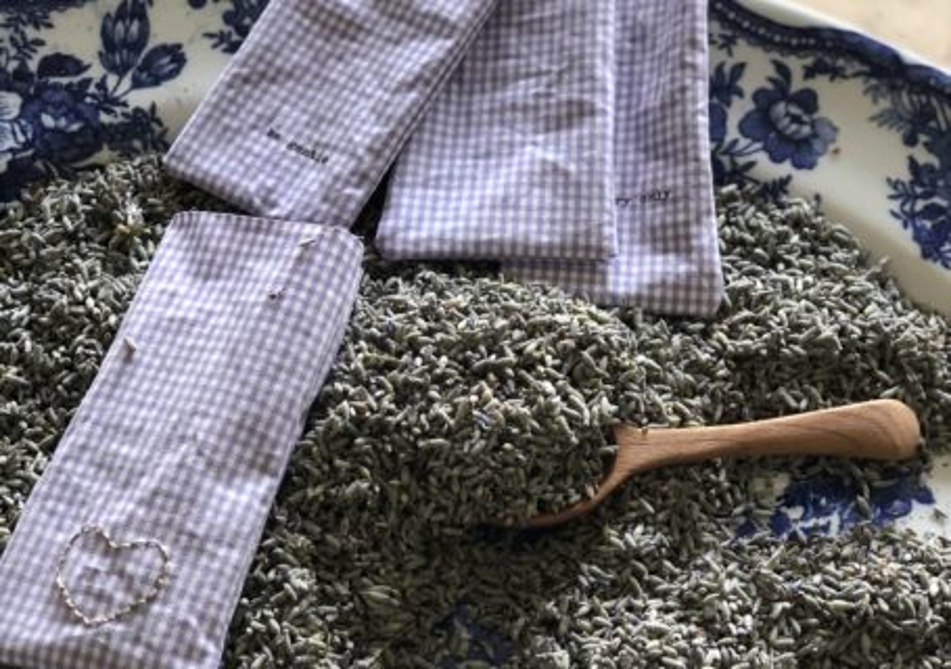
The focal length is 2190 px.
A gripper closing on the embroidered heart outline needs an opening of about 28 mm.
